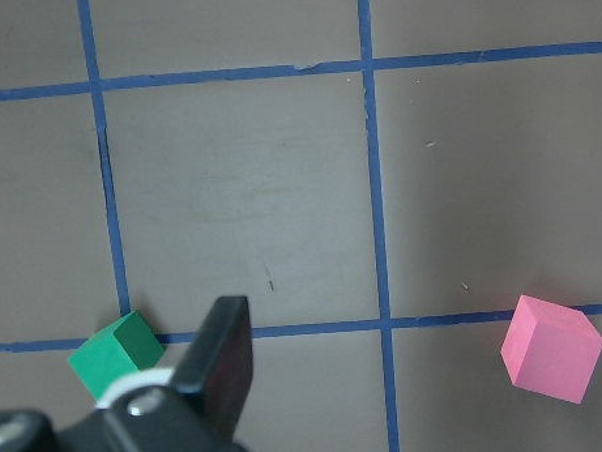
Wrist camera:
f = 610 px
how far is the pink cube at x=551, y=348 in front of gripper along the direction its pointing
Give it in inches. Approx. 12.1 inches.
how far is the green cube at x=124, y=348 in front of gripper along the direction its pointing
Give it in inches. Approx. 12.6 inches.
What move in the plane at right angles to the fingers makes the tool tip face the green cube at x=124, y=348 head-on? Give it in inches. 9.6 inches to the left and 7.6 inches down to line up with the green cube at x=124, y=348.
Which direction and how far sideways to align the fingertips with the pink cube at x=551, y=348? Give it in inches. Just about 4.5 inches to the right.
